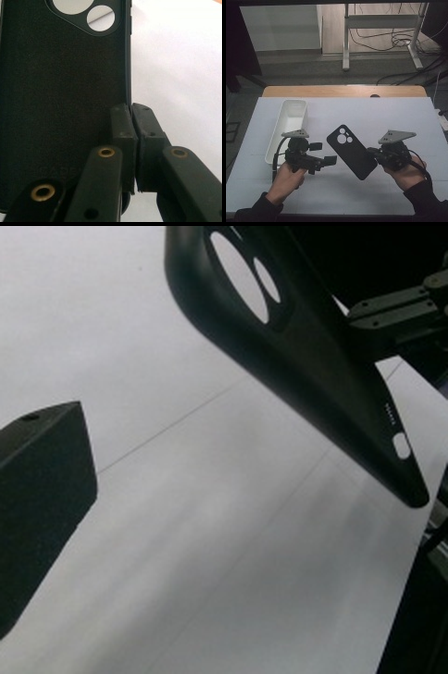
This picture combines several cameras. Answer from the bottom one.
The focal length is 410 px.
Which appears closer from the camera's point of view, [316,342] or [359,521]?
[316,342]

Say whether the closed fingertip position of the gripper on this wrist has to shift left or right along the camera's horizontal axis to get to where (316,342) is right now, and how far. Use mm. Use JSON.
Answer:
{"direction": "right", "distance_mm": 18}

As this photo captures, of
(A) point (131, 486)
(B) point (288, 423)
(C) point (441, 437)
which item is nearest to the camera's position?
(A) point (131, 486)

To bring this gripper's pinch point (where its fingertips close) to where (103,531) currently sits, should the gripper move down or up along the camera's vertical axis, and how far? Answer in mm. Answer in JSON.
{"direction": "down", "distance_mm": 47}

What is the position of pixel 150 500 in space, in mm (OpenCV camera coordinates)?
(-42, 30, 241)

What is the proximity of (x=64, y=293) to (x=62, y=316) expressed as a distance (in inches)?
0.94

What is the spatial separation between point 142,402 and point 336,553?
16.9cm

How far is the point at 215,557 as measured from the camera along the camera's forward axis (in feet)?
0.78

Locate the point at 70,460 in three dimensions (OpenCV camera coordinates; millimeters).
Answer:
(-30, 2, 83)

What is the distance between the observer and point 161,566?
0.22m

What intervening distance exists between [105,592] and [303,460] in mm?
176

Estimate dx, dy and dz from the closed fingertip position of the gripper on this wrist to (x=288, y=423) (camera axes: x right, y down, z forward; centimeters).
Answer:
(3.7, -1.8, 22.6)

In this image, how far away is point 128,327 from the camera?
312 millimetres

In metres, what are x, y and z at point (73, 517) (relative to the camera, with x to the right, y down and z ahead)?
(-0.029, 0.013, 0.084)

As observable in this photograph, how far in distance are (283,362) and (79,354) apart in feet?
0.67

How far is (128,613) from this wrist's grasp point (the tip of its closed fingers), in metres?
0.14

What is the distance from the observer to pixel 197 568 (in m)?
0.23

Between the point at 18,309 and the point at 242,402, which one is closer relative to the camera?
the point at 18,309

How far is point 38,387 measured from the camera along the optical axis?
252 mm

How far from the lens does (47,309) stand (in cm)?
28.9

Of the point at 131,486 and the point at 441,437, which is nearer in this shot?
the point at 131,486

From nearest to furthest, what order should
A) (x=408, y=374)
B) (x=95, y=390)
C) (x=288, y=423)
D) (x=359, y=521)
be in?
(x=95, y=390) → (x=359, y=521) → (x=288, y=423) → (x=408, y=374)

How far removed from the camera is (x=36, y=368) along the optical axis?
25.9cm

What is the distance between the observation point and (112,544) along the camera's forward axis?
21.8 centimetres

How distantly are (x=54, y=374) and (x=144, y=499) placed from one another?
0.10 m

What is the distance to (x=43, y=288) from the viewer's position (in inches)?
11.73

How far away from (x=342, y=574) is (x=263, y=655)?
0.274ft
